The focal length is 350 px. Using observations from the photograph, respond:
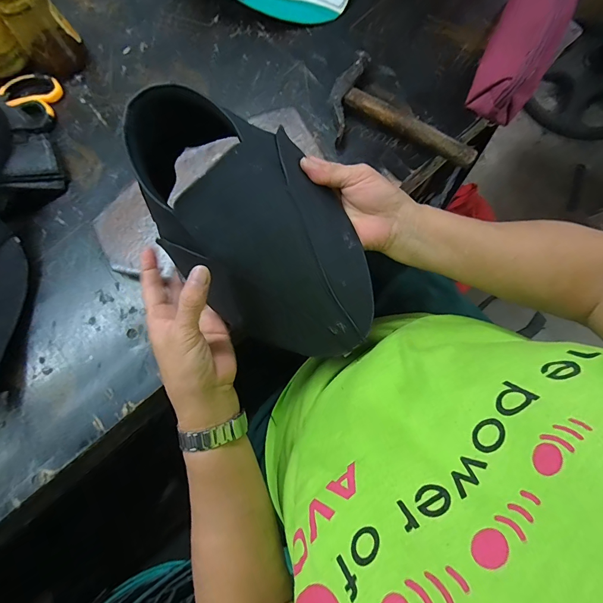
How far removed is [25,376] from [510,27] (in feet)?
2.220

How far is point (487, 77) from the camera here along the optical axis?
415 millimetres

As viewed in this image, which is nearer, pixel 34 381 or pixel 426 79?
pixel 34 381

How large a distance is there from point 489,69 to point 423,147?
11.9cm

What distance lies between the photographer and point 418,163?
0.426m

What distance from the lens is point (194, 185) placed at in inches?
10.63

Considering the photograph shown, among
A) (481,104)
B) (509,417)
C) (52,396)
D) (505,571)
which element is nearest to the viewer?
(505,571)

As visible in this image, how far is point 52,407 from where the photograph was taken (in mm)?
374

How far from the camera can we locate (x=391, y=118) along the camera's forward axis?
0.410m

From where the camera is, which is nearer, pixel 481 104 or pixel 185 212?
pixel 185 212

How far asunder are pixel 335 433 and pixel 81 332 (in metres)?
0.297

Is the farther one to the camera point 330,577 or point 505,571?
point 330,577

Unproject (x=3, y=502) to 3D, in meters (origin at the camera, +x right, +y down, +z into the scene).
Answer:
(-0.302, 0.203, 0.355)

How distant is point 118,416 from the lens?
36.8cm

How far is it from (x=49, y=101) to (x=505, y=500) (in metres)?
0.607

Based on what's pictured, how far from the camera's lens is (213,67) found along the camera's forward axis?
1.498 ft

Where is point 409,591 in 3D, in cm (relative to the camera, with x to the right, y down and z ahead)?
(5.2, 13.9, 16.8)

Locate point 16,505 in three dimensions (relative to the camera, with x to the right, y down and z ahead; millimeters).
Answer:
(-285, 204, 351)

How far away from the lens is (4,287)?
14.60 inches

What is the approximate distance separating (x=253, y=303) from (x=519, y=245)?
247mm

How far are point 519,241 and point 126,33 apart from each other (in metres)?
0.547

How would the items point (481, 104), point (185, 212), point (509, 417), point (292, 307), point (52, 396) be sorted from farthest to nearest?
point (481, 104)
point (52, 396)
point (292, 307)
point (185, 212)
point (509, 417)

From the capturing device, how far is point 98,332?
38.8cm
